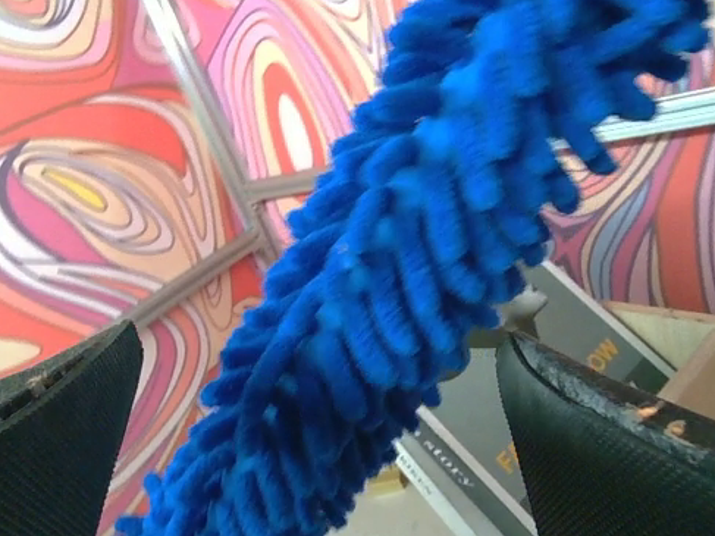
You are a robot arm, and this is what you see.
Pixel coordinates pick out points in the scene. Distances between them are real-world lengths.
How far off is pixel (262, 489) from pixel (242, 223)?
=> 36.4 inches
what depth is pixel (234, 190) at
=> 40.3 inches
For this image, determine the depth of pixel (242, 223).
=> 41.3 inches
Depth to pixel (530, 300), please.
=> 17.6 inches
